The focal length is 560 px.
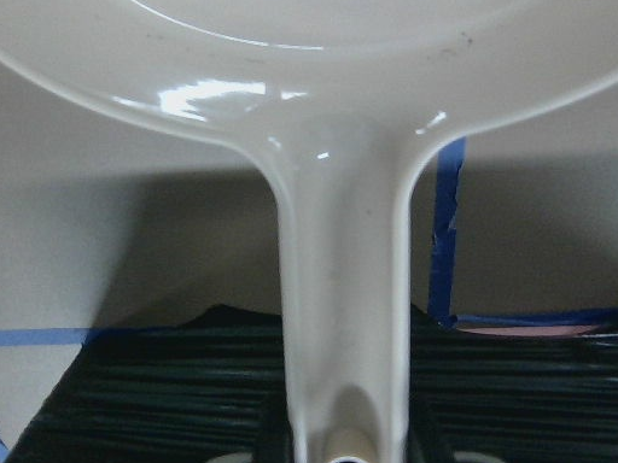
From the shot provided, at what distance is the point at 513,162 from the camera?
0.216 meters

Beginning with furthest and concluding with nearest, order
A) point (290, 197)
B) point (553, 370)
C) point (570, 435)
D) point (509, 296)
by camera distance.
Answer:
point (509, 296) > point (553, 370) > point (570, 435) > point (290, 197)

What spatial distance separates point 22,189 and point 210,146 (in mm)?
80

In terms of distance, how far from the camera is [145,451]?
0.197 meters

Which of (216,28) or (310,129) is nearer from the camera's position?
(310,129)

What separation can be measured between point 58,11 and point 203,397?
5.71 inches

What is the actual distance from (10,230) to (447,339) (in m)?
0.190

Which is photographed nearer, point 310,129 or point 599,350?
point 310,129

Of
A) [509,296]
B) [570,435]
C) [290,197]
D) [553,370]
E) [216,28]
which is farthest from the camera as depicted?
[509,296]

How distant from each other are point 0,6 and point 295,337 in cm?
10.5

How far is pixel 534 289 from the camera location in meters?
0.246

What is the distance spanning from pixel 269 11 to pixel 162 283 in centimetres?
13.1

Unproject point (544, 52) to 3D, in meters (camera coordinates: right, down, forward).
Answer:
(0.072, -0.055, 0.171)

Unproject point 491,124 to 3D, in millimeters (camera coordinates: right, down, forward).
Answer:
(58, -34, 177)

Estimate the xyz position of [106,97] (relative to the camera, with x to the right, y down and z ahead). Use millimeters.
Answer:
(-50, -33, 137)

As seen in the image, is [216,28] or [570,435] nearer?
[216,28]

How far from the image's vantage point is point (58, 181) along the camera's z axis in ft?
0.730

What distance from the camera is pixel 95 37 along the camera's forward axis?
0.143 m

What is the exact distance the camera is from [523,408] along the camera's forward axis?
0.692ft

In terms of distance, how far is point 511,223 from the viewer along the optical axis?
9.04 inches

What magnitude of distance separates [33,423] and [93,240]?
0.246ft

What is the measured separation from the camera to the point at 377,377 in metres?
0.143

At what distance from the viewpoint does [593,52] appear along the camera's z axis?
171 millimetres
